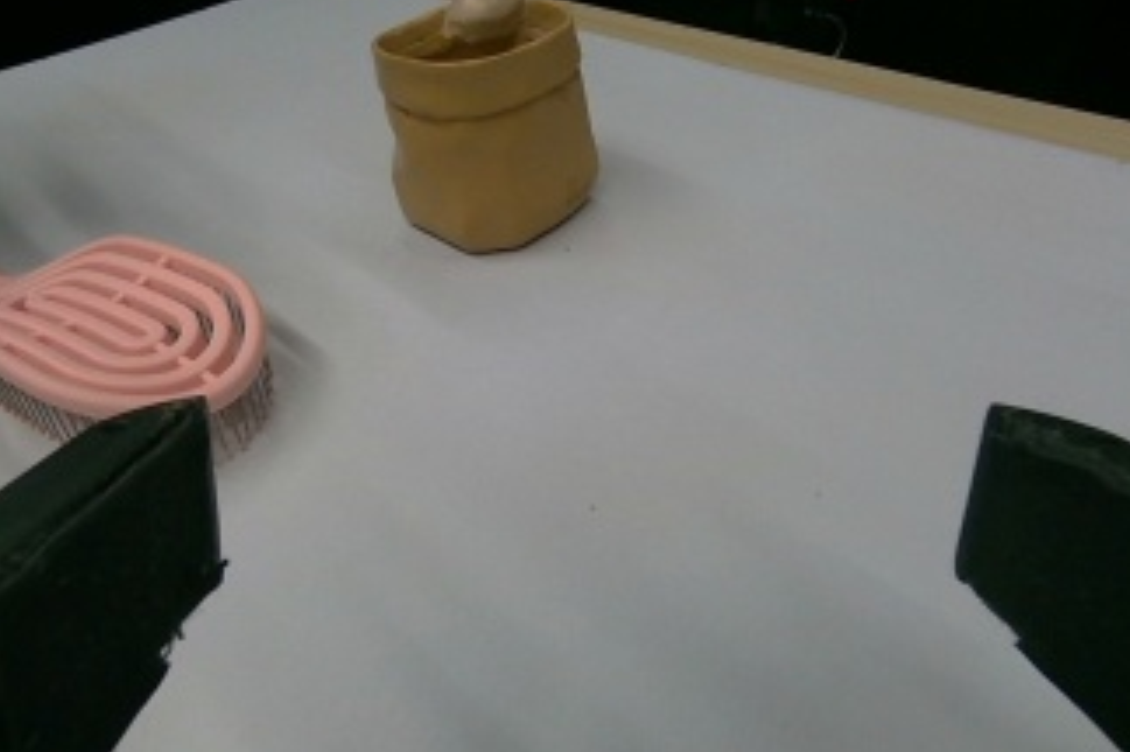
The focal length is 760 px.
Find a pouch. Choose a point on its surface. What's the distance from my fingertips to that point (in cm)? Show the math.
Where the fingertips would meet: pixel (569, 407), depth ~ 11.2 cm
Pouch: pixel (488, 131), depth ~ 26.9 cm
Forward = object depth - fingertip depth = 26.9 - 11.2 = 15.7 cm
Right of the fingertips ~ -1.6 cm
Down from the fingertips ~ -8.9 cm
Straight-line distance = sqrt(forward**2 + right**2 + down**2) = sqrt(15.7**2 + (-1.6)**2 + (-8.9)**2) = 18.1 cm
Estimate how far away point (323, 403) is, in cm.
24.7
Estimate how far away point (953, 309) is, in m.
0.256
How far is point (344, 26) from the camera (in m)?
0.533
